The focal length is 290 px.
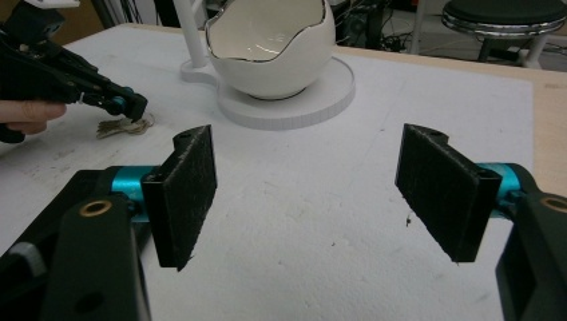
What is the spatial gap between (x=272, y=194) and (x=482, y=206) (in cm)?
17.5

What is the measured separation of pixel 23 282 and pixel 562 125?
385 millimetres

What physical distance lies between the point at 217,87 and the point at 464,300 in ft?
1.116

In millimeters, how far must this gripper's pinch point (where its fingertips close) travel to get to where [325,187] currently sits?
127

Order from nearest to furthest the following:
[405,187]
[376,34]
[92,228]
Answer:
[92,228] < [405,187] < [376,34]

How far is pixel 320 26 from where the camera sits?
263mm

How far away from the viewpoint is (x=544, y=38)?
4.613 feet

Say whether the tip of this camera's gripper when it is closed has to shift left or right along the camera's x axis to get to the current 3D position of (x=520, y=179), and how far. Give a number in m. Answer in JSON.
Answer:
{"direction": "right", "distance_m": 0.057}

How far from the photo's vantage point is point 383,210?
8.43 inches

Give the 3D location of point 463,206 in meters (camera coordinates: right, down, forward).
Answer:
(0.048, 0.012, 0.077)

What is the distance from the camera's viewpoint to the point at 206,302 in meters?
0.177

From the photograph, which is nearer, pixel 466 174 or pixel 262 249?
pixel 466 174

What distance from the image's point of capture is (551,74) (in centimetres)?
36.7

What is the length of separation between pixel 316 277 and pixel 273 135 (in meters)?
0.153

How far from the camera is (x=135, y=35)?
2.000 feet

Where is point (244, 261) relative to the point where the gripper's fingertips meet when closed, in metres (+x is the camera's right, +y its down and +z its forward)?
(-0.035, 0.062, 0.083)

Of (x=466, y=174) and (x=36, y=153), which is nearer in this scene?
(x=466, y=174)

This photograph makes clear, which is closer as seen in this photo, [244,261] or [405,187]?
[405,187]

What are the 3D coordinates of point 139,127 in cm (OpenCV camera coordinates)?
(-16.1, -3.6, 32.5)

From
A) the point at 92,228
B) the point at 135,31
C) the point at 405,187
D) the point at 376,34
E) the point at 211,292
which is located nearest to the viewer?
the point at 92,228

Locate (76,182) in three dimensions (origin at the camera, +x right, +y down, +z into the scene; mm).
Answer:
(-60, 7, 84)

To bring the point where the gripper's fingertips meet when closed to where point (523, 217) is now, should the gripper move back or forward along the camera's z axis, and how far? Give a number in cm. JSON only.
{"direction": "back", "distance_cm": 4.6}

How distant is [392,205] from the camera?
0.217 metres

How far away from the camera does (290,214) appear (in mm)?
220

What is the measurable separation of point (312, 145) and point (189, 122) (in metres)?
0.148

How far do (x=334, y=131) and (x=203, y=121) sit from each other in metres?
0.148

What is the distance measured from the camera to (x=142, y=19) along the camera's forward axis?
119.0cm
